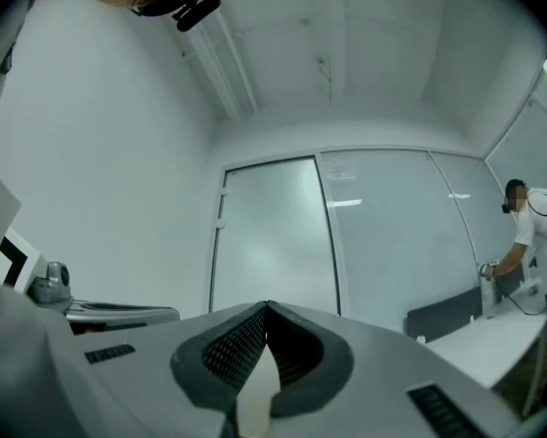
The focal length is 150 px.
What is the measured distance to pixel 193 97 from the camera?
1324 millimetres

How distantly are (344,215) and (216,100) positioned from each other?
2128 millimetres

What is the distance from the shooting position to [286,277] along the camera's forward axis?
3.021ft

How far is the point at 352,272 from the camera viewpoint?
2.765ft

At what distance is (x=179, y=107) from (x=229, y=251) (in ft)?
4.792

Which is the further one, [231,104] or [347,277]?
[231,104]

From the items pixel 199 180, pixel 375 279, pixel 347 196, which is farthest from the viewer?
pixel 199 180

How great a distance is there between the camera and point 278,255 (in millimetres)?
994

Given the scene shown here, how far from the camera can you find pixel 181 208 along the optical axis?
113.0cm

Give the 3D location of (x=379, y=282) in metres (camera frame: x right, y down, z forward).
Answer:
(0.665, 0.390, 0.778)

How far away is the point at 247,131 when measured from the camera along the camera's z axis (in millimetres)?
1625

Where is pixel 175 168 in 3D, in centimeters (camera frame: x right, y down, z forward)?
(-82.1, -43.2, 109.8)

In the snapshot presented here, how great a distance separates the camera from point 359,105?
150.3 cm

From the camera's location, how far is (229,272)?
1.005 metres

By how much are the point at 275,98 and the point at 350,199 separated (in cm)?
176.0

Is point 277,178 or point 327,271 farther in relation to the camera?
point 277,178

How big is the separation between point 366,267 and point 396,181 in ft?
2.489

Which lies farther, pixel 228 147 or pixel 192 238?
pixel 228 147

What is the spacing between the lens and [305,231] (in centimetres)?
102.6

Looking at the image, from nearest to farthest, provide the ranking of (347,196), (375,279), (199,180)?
(375,279), (347,196), (199,180)

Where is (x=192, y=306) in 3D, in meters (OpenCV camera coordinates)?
(-0.595, 0.640, 0.911)

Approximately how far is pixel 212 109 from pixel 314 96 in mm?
1407

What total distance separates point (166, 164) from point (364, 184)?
61.66 inches
